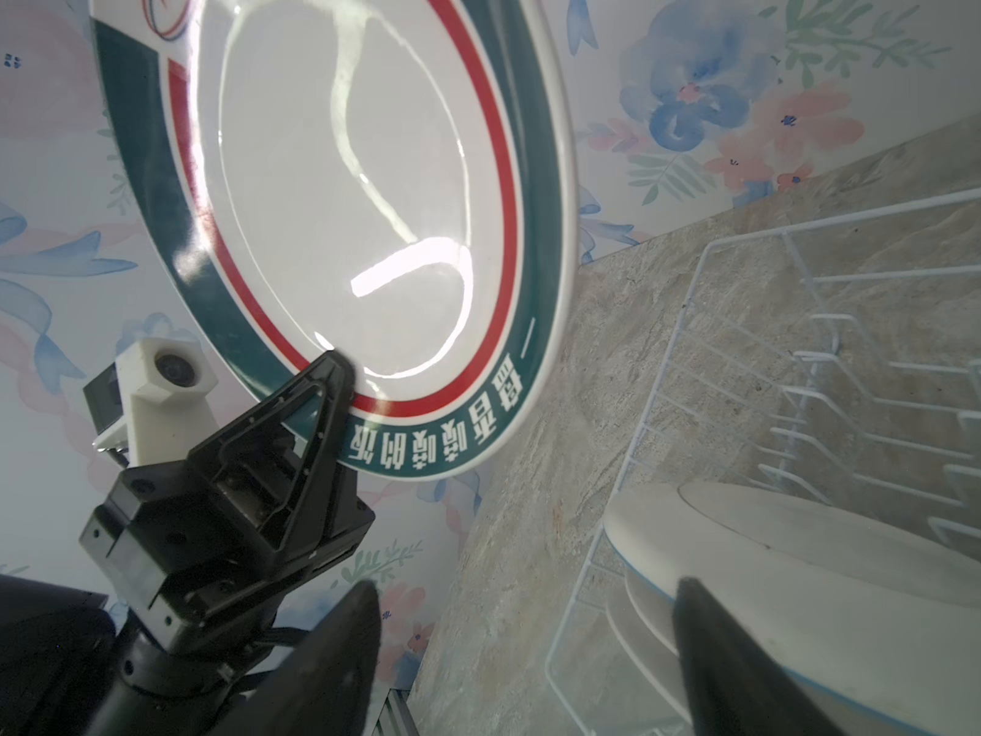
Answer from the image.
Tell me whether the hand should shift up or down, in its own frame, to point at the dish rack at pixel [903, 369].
down
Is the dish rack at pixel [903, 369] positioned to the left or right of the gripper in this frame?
right
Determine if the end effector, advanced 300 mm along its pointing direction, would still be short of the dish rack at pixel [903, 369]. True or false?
false
